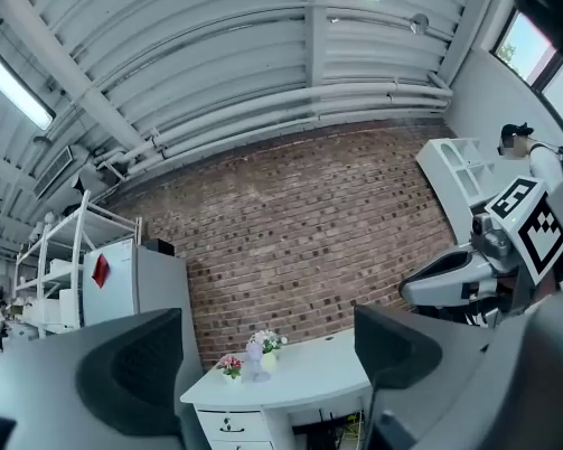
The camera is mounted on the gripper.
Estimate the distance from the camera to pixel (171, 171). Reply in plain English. The camera sees pixel (171, 171) at a depth of 1.62 meters.
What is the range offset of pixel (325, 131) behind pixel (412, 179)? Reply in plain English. Subtracting the depth of pixel (412, 179) from that of pixel (325, 131) gives 0.24 meters.
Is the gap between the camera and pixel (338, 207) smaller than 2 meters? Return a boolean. true
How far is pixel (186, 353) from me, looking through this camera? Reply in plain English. Pixel (186, 353) has a depth from the camera of 0.85 meters.
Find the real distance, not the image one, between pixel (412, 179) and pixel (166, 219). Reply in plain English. The Euclidean distance from pixel (412, 179) to pixel (166, 219) measures 2.42 meters.
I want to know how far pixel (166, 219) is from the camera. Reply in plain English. By my estimate, pixel (166, 219) is 1.43 meters from the camera.
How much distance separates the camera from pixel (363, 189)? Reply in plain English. Along the camera's viewing axis, pixel (363, 189) is 1.38 meters out.
